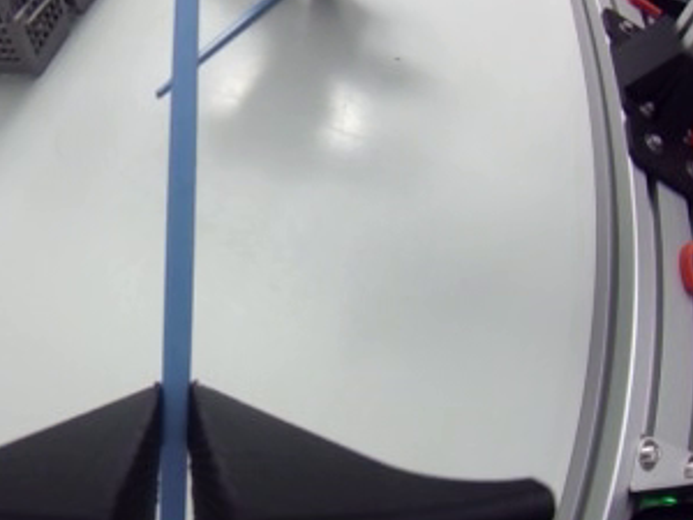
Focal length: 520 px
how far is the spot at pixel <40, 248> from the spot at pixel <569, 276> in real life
28.9 cm

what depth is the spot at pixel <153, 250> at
23.7 cm

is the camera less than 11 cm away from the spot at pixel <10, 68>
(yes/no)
no

